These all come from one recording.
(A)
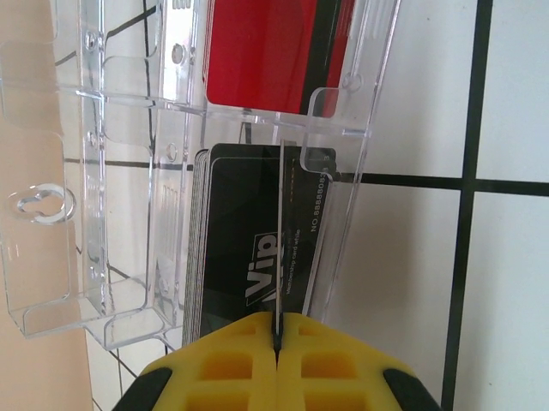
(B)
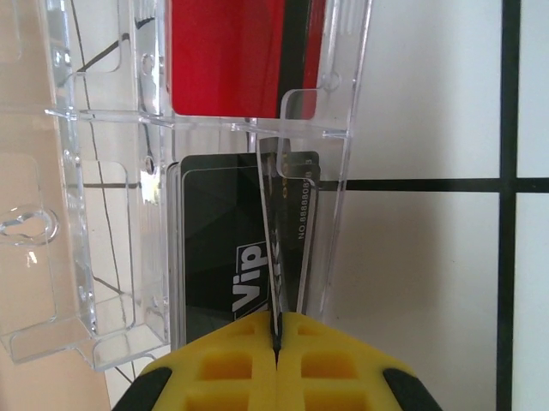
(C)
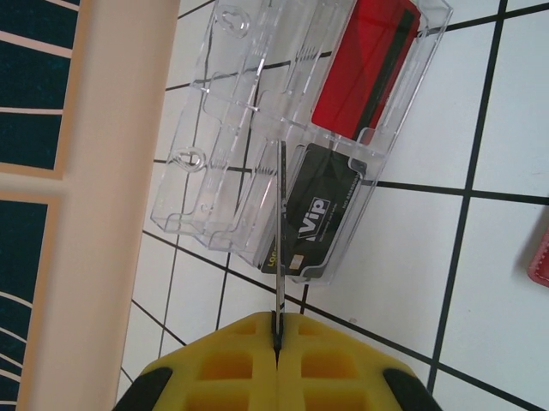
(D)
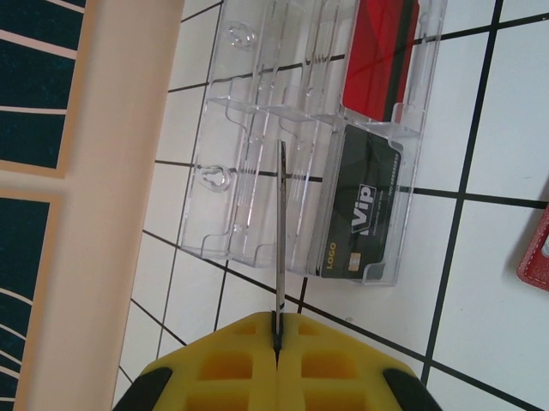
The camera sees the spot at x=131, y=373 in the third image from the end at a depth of 33.3 centimetres.
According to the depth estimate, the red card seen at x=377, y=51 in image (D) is 20.8 centimetres from the camera.
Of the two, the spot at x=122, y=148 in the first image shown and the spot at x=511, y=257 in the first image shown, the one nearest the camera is the spot at x=511, y=257 in the first image shown.
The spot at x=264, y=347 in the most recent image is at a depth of 7.2 centimetres.
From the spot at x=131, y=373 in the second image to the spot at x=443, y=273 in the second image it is 33.1 centimetres.
